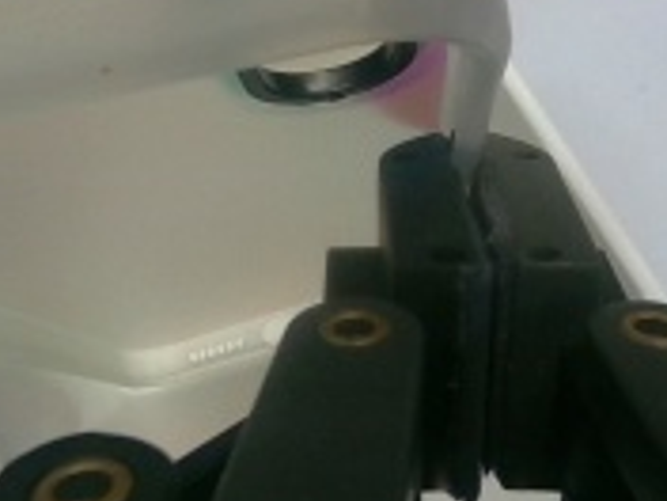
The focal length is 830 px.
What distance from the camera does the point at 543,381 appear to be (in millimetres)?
88

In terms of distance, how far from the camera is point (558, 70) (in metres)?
0.23

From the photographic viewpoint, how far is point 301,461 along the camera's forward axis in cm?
6.4

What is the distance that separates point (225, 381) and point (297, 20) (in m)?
0.14

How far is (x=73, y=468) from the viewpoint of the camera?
0.07m

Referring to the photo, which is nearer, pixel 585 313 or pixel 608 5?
pixel 585 313

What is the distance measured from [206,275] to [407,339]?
105 millimetres

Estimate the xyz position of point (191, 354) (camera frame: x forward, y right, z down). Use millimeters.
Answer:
(202, -34, 25)

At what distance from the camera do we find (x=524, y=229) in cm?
9.5

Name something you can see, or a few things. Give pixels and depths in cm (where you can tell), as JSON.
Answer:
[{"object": "white bin", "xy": [183, 415], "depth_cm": 20.9}, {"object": "translucent phone case", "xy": [70, 108]}]

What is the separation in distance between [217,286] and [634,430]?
12.5 cm

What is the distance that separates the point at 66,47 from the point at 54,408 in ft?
0.49

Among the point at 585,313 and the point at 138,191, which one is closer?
the point at 585,313

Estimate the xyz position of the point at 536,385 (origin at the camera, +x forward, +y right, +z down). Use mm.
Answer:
(88, 22, 15)

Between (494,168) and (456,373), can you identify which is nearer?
(456,373)

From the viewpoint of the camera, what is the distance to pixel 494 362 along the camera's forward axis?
9.0cm

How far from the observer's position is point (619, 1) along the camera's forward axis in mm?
239

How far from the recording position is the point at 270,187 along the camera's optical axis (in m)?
0.15
